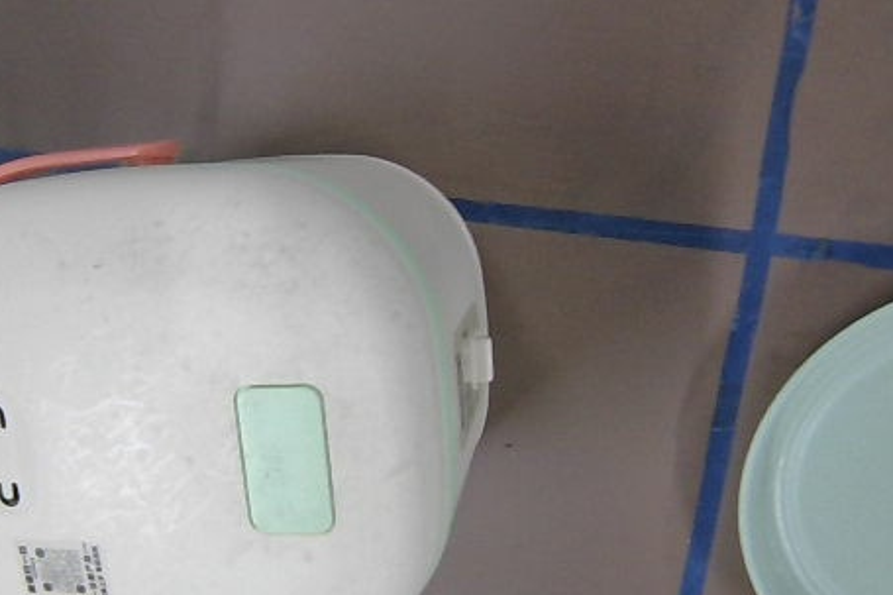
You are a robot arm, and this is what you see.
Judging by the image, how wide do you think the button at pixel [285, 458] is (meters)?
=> The width across the button at pixel [285, 458] works out to 0.025 m.
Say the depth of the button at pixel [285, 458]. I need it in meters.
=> The button at pixel [285, 458] has a depth from the camera of 0.261 m.
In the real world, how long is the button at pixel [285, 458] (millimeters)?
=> The overall length of the button at pixel [285, 458] works out to 45 mm.
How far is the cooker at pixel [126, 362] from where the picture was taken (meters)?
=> The cooker at pixel [126, 362] appears at a camera distance of 0.265 m.
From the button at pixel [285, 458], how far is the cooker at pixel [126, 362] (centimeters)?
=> As the crow flies, the button at pixel [285, 458] to the cooker at pixel [126, 362] is 5.4 cm.
